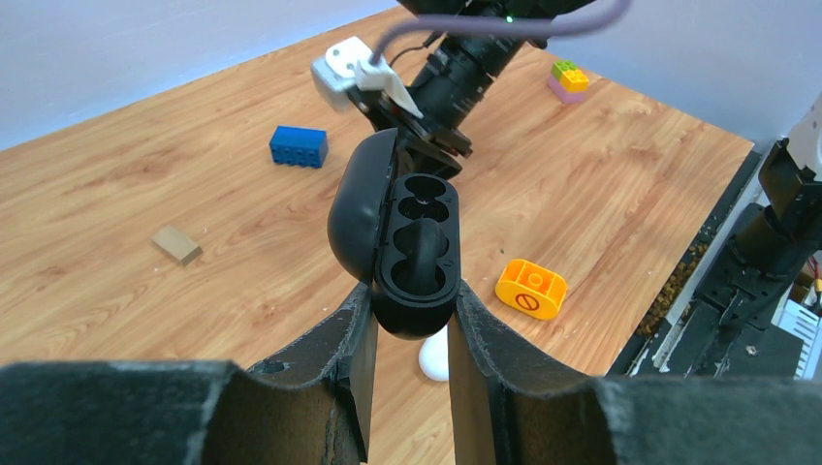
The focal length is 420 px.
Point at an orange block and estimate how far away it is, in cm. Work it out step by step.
Position in the image: (530, 289)
Endpoints: (501, 275), (562, 304)
Size in pixels = √((562 - 501)² + (304 - 275)²) = 68 px
Physical size ≈ 6.4 cm
Distance from the camera = focal length · physical size / size in pixels = 420 · 6.4 / 68 = 39.5 cm
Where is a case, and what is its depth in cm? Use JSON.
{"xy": [386, 266], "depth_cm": 10.9}
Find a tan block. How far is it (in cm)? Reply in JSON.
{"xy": [178, 243], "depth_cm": 43.7}
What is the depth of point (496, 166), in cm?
56.6
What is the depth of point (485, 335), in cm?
9.4
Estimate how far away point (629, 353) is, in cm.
40.4
